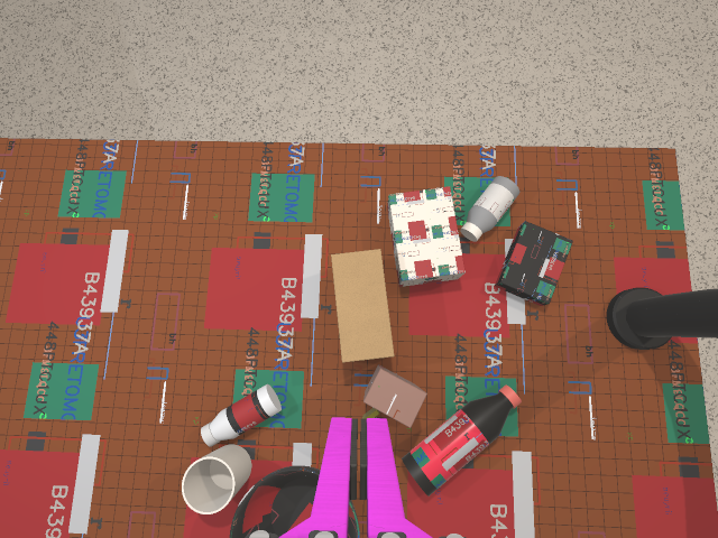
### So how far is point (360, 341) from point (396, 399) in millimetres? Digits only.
96

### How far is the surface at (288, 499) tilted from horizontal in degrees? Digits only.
0

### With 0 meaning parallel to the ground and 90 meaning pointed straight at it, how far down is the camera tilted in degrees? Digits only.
79

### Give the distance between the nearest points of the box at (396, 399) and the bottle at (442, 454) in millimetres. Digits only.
45

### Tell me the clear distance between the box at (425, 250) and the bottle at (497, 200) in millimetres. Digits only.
13

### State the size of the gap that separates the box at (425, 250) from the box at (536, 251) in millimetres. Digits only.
56

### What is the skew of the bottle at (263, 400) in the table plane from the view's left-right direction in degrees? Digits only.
30

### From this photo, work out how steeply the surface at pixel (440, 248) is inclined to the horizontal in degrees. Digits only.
0

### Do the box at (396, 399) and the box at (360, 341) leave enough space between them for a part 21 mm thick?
no

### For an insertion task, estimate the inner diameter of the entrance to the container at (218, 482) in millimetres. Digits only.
61

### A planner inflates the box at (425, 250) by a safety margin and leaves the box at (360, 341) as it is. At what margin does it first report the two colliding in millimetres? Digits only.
24

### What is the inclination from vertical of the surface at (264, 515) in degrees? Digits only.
35

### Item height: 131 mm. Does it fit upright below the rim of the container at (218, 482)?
no

